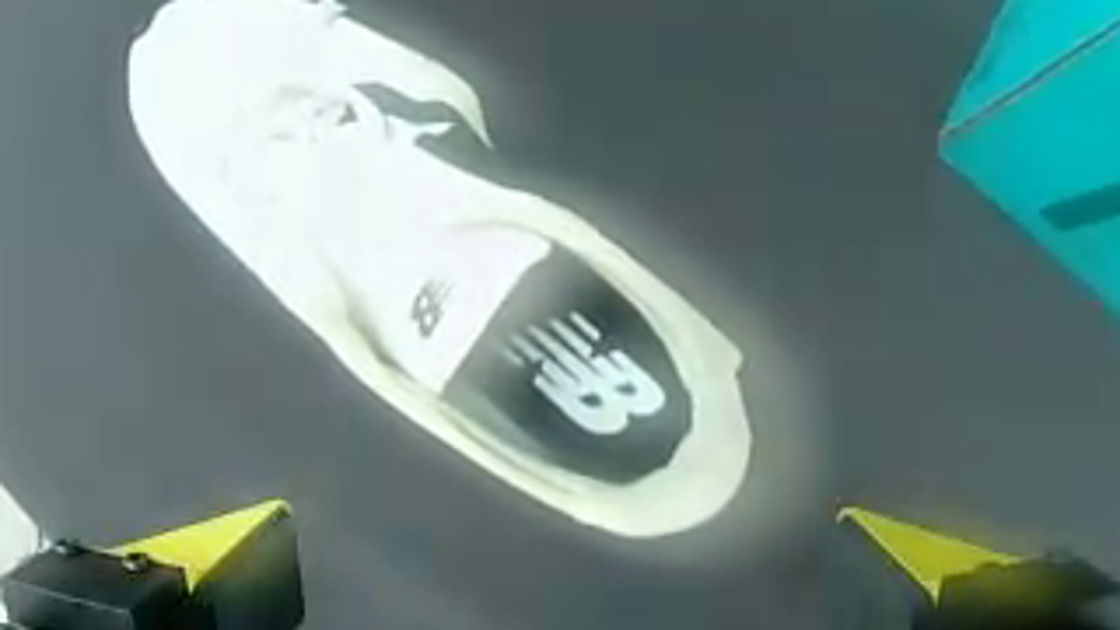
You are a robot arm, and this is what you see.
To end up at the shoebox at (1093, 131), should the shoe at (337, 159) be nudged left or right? right
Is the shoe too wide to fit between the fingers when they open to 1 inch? yes
